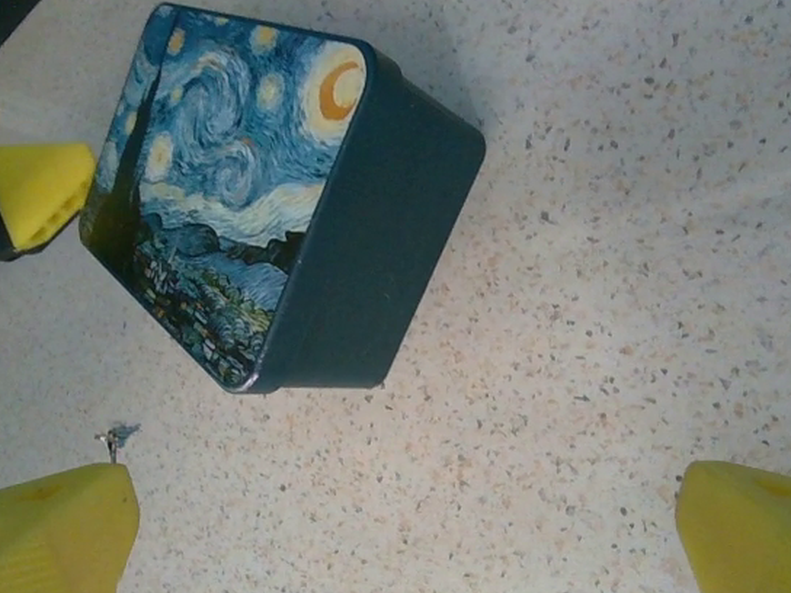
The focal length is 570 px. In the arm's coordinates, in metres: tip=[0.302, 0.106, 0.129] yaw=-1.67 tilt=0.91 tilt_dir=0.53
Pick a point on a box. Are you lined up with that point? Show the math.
Box: at (250, 188)
Where the gripper would land if lowered straight down: (627, 451)
Error right in the image ≈ -0.102 m
Error up in the image ≈ 0.094 m
Image right, in the arm's axes = (cos(yaw), sin(yaw)) = (cos(-1.67), sin(-1.67)) = (-0.099, -0.995)
Image up, in the arm's axes = (-sin(yaw), cos(yaw)) = (0.995, -0.099)
Move = error right * image right + error up * image up = -0.102 * (-0.099, -0.995) + 0.094 * (0.995, -0.099) = (0.104, 0.092) m
Goal = tip + move = (0.302, 0.106) + (0.104, 0.092) = (0.406, 0.198) m
Distance to move = sqrt(0.104^2 + 0.092^2) = 0.139 m
Lined up (within 0.02 m)? 0.139 >= 0.02, so no
